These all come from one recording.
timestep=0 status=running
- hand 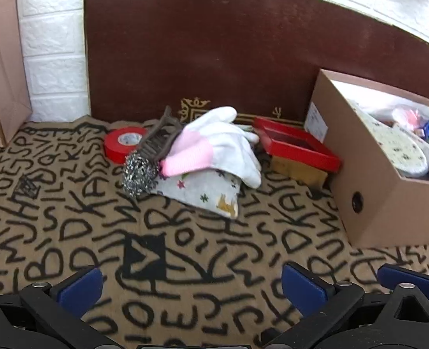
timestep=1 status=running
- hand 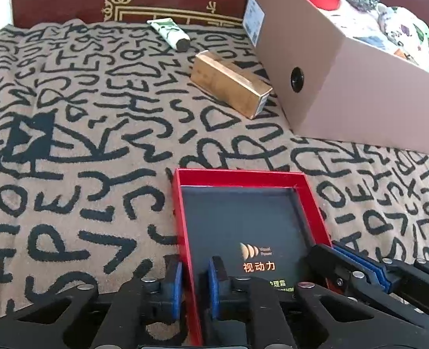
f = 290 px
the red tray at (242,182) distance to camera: 0.200 m
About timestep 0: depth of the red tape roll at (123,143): 0.390 m
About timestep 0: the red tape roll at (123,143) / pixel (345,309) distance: 0.366 m
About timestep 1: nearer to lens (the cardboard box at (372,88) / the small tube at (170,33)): the cardboard box
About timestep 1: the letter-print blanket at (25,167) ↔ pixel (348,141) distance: 0.317 m
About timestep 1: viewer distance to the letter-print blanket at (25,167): 0.186 m
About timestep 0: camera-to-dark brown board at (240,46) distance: 0.426 m
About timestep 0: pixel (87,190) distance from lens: 0.328 m
